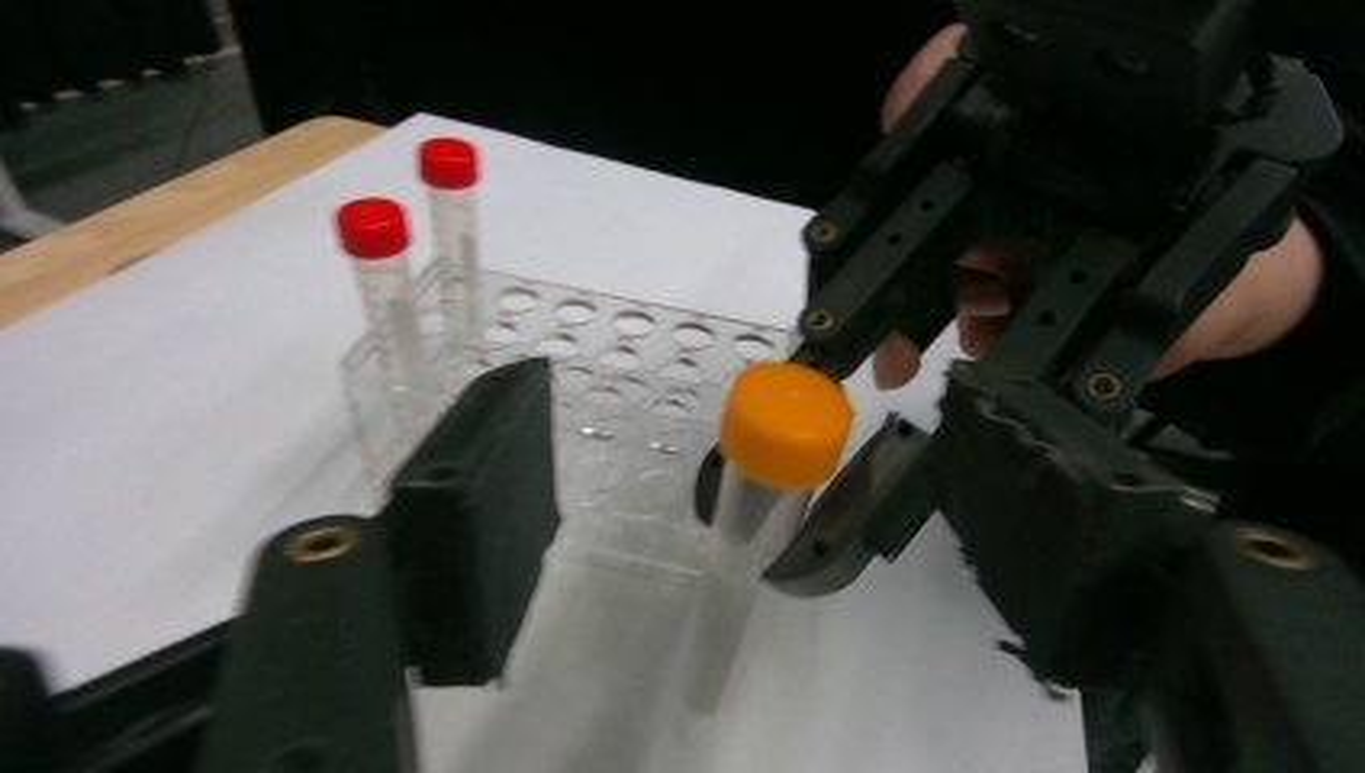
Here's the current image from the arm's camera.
- If this photo were flipped upside down, would the orange cap @ [790, 410] appear above the red cap @ [371, 220]?
- Yes.
- If someone said the orange cap @ [790, 410] is farther from the camera than the red cap @ [371, 220], would they be wrong or right?
- Wrong.
- If you spun the picture half a turn, which of the red cap @ [371, 220] or the orange cap @ [790, 410] would sit lower in the frame?
- The red cap.
- Using a camera frame where z increases straight out from the lens, is the z value of the red cap @ [371, 220] smaller than that of the orange cap @ [790, 410]?
- No.
